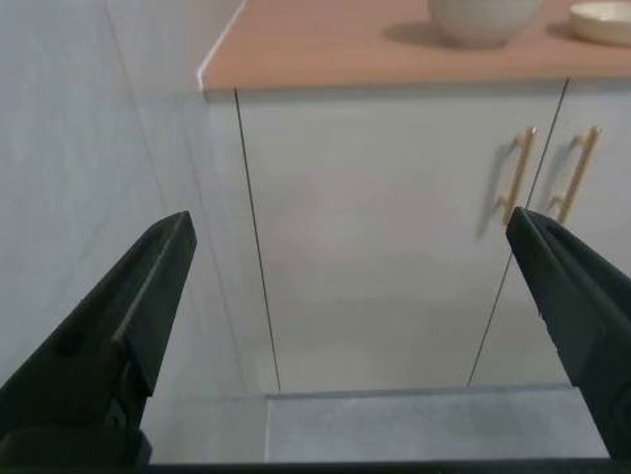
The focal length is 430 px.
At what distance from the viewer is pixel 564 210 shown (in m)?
0.586

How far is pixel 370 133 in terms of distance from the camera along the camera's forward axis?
510 mm

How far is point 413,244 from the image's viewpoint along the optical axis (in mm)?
625

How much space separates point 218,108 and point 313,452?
0.712 metres

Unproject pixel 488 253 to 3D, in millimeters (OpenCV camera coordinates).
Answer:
(264, 25, 641)

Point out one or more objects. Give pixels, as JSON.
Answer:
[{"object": "bowl", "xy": [481, 17]}]

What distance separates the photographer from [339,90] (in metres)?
0.474

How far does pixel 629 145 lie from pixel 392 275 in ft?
1.176

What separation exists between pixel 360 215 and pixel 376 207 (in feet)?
0.080

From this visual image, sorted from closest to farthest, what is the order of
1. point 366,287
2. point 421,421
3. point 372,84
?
point 372,84, point 366,287, point 421,421

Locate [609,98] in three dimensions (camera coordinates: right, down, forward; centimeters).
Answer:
(35.0, -16.5, 49.5)

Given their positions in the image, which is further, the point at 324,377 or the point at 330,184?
the point at 324,377

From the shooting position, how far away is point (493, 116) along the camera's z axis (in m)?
0.502

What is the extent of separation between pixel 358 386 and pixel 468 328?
0.877 ft

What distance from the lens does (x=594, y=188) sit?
1.884ft

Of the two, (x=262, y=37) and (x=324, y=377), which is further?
(x=324, y=377)

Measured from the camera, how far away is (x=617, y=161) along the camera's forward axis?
0.548 m

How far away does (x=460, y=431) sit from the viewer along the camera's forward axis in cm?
90.4
